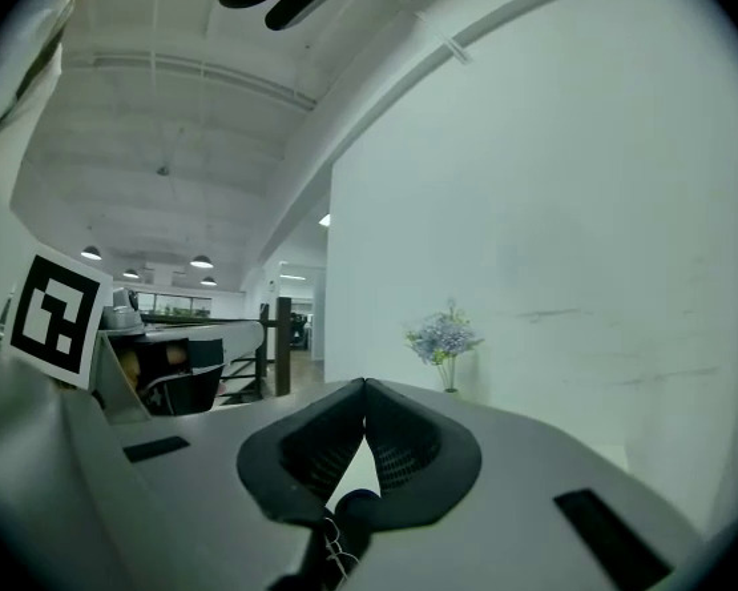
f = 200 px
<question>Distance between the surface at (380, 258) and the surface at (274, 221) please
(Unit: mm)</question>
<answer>Approx. 1970 mm</answer>
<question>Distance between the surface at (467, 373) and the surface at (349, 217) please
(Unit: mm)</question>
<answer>Approx. 868 mm</answer>
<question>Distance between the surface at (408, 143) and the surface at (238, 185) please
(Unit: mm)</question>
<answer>Approx. 3494 mm</answer>
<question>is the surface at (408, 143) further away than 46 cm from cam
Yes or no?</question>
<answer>Yes</answer>
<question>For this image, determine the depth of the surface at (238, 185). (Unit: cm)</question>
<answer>Approx. 284.2 cm</answer>
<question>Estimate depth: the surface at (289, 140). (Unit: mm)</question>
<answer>Approx. 2135 mm</answer>
